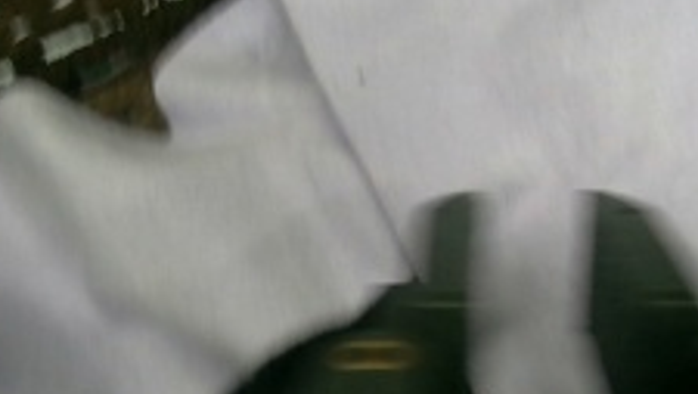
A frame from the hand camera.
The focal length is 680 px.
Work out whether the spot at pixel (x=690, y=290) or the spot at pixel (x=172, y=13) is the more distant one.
The spot at pixel (x=172, y=13)
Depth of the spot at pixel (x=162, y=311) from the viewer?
About 12.6 cm
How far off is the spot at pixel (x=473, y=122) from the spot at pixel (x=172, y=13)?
About 9.5 cm
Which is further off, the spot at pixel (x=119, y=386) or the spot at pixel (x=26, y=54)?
The spot at pixel (x=26, y=54)
